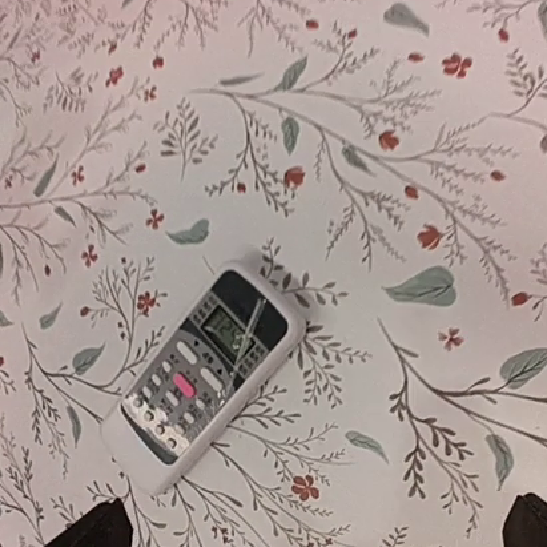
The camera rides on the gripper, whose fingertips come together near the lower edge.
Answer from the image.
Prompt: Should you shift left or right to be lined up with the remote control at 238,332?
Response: left

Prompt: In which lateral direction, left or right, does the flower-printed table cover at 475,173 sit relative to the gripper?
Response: right

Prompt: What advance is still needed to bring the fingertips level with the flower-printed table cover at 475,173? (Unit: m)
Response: approximately 0.152 metres

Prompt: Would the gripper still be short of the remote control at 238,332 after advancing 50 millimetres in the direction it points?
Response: yes

